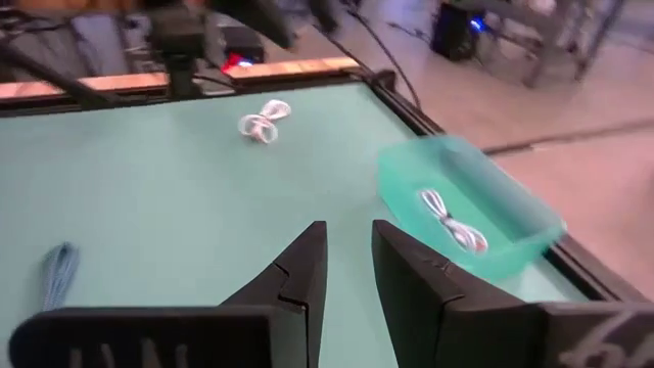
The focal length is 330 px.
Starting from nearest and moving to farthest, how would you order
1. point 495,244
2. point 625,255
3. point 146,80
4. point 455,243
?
1. point 455,243
2. point 495,244
3. point 146,80
4. point 625,255

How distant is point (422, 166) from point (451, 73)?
2.899m

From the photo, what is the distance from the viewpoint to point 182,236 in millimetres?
372

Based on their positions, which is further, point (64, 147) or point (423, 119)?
point (423, 119)

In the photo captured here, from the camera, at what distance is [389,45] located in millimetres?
3530

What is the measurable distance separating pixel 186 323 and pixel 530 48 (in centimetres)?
373.5

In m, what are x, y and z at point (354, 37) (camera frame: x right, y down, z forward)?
(0.321, -1.585, 3.654)

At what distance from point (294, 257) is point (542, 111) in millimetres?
2973

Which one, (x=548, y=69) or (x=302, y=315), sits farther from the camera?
(x=548, y=69)

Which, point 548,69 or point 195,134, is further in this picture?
point 548,69

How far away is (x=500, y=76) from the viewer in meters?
2.988

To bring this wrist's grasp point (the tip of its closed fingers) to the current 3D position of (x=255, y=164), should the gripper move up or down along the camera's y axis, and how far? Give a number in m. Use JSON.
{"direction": "up", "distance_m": 0.043}

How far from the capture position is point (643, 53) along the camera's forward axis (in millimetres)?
3543

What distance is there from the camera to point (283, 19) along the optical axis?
19.9 centimetres

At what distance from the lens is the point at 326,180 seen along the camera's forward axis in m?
0.458

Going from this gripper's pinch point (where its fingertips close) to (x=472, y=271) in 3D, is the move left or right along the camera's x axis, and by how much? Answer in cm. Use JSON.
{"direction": "right", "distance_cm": 12.7}

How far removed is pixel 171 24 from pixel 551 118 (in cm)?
269.0

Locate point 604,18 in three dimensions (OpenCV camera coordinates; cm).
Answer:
(236.9, -137.4, 278.6)

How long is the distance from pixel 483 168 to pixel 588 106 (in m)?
2.896

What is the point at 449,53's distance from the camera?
327.4 cm

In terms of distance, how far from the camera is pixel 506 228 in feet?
1.308

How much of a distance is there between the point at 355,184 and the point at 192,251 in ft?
0.722

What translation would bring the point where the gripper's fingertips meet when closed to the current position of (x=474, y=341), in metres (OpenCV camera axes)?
(0.013, 0.007, -0.058)

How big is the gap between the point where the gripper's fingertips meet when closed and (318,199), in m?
0.320

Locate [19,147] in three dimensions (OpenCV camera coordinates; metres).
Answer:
(-0.441, -0.048, 0.476)

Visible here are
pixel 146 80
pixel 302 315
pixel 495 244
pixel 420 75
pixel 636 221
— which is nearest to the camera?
pixel 302 315

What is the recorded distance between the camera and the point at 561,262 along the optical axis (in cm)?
35.5
